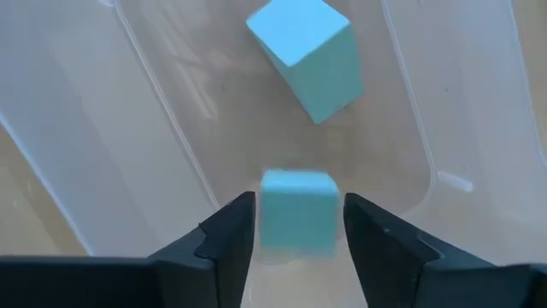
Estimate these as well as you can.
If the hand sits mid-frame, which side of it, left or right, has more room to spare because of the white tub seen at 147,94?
right
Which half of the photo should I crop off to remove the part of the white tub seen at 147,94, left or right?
left
